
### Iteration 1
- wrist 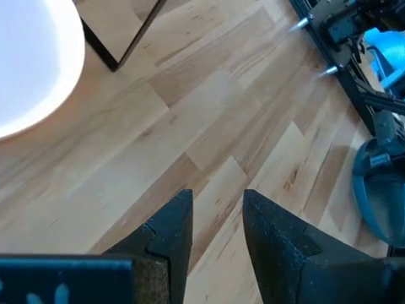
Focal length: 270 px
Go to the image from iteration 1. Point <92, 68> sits 25.6 cm from the camera.

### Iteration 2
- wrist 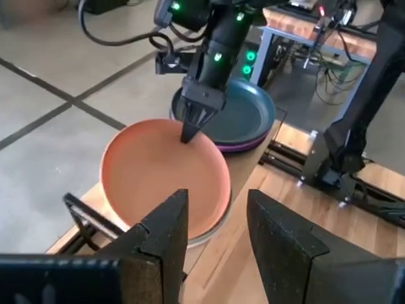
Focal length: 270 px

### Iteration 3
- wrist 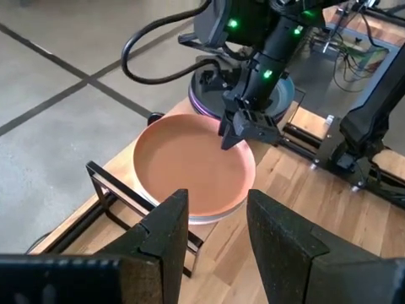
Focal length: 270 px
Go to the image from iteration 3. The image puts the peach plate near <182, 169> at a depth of 42.6 cm.
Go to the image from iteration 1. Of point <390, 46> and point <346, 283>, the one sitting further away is point <390, 46>.

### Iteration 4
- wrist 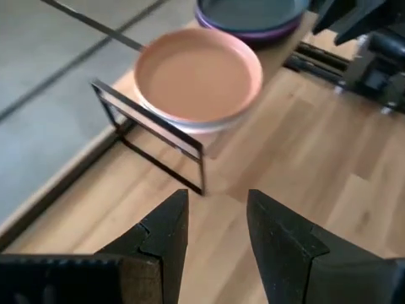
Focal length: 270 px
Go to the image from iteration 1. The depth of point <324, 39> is 52.4 cm.
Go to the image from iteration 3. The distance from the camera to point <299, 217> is 8.1 cm.
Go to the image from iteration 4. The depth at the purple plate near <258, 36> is 44.1 cm.
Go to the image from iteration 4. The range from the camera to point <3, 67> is 191.8 cm.
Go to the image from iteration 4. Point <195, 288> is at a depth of 41.5 cm.
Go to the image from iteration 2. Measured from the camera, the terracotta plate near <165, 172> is 43.2 cm away.
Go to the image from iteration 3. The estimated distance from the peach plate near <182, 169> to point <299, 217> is 35.0 cm.
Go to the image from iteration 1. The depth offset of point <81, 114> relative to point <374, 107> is -32.2 cm.
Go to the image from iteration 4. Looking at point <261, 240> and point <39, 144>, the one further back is point <39, 144>.
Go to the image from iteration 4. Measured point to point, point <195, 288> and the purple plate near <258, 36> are 40.7 cm apart.
